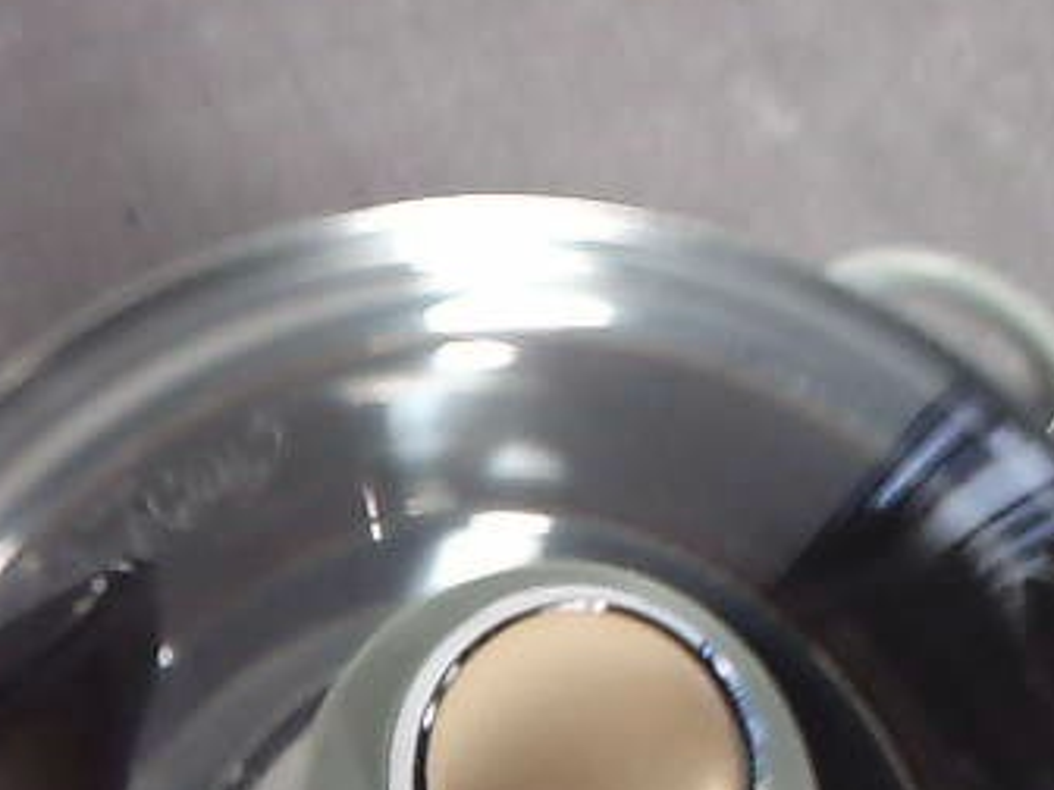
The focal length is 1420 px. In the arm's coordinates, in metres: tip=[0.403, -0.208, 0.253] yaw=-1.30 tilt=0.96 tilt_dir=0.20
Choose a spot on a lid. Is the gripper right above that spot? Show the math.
Lid: pixel (472, 478)
Going straight down, the gripper lands at: (554, 766)
Offset right in the picture ≈ -0.012 m
Offset up in the picture ≈ 0.081 m
Picture right, in the arm's axes = (cos(yaw), sin(yaw)) = (cos(-1.30), sin(-1.30)) = (0.267, -0.964)
Picture up, in the arm's axes = (-sin(yaw), cos(yaw)) = (0.964, 0.267)
Move = offset right * picture right + offset up * picture up = -0.012 * (0.267, -0.964) + 0.081 * (0.964, 0.267) = (0.075, 0.033) m
Target = tip + move = (0.403, -0.208) + (0.075, 0.033) = (0.478, -0.175) m
Distance to move = sqrt(0.075^2 + 0.033^2) = 0.082 m
Lined up (within 0.02 m)? 0.082 >= 0.02, so no
